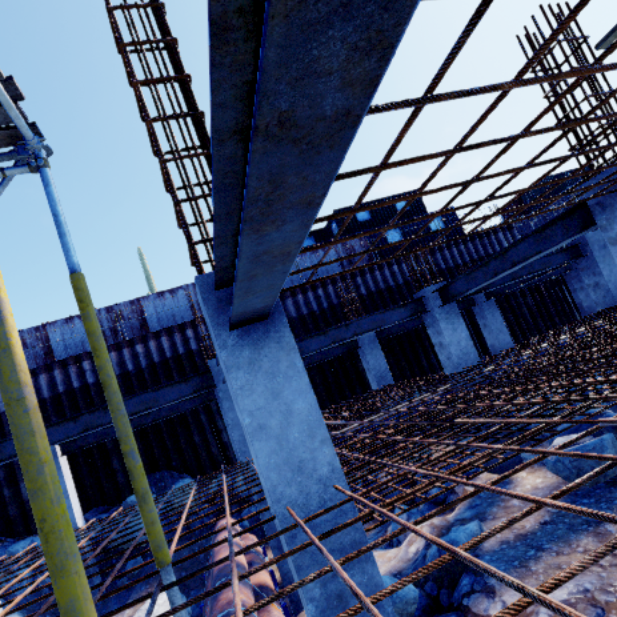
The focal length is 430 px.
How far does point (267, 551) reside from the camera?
11.0 metres

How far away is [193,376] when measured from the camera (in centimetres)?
842

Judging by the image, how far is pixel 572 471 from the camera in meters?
6.91

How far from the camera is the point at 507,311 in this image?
21.2 metres

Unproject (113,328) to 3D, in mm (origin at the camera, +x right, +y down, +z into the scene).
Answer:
(-8786, 940, 19668)

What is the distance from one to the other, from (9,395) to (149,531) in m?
1.71

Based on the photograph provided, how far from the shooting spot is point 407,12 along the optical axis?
908 millimetres

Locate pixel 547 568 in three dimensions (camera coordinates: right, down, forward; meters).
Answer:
(3.01, 3.28, 5.15)

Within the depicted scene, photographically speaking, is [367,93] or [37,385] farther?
[37,385]

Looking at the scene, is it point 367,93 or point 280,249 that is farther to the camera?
point 280,249

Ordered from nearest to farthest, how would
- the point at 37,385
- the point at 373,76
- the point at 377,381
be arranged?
the point at 373,76, the point at 377,381, the point at 37,385

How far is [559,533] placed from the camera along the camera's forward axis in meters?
5.82

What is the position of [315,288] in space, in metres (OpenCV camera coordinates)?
(0.34, -0.89, 19.54)

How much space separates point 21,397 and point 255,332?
2.15m

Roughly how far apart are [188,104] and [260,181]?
3562mm

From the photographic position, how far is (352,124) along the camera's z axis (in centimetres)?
124

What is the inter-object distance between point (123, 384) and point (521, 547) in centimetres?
1507

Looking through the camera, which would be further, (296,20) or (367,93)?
(367,93)

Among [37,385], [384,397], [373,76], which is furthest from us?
[37,385]

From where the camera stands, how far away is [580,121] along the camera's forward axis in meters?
2.45

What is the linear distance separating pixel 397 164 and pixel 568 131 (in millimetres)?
1341

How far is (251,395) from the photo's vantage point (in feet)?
11.1

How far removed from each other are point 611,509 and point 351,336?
17.5 feet
